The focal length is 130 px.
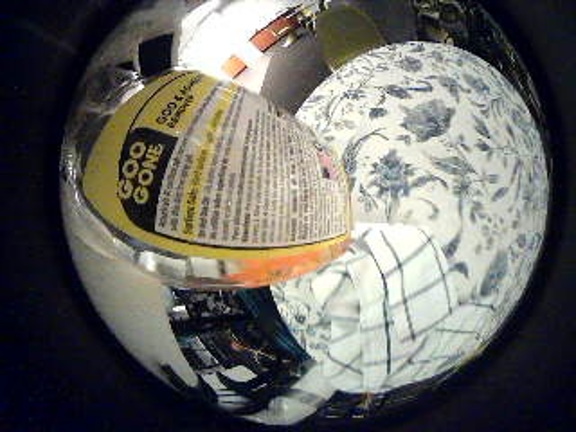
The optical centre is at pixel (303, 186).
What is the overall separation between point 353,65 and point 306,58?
88.57 inches

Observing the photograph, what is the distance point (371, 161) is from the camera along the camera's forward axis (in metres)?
0.22

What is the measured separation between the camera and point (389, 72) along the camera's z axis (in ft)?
0.77

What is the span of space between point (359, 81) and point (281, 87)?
6.522 ft

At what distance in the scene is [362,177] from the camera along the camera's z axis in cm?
21.9

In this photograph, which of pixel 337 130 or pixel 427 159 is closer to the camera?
pixel 427 159

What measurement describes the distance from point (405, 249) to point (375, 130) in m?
0.20

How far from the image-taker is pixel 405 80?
214mm

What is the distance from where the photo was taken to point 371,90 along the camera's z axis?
0.809 feet

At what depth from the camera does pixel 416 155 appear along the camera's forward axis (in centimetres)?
18.1

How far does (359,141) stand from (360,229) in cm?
16.2

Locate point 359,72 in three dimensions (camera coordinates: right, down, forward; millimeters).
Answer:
(132, -279, 275)

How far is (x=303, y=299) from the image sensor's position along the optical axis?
0.656 ft

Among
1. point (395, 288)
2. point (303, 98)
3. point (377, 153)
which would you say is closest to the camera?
point (395, 288)

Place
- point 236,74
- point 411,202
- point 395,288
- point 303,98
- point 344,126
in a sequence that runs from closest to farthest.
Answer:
point 395,288
point 411,202
point 344,126
point 303,98
point 236,74

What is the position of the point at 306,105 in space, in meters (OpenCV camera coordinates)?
(-0.002, -0.206, 0.337)

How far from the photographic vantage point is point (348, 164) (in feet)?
0.78

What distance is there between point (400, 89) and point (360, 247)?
0.32 m

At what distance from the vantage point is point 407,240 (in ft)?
0.41

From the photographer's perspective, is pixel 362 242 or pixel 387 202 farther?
pixel 387 202

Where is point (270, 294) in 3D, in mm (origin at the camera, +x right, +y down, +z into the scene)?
(-104, 319, 303)

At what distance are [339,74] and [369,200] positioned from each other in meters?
0.34
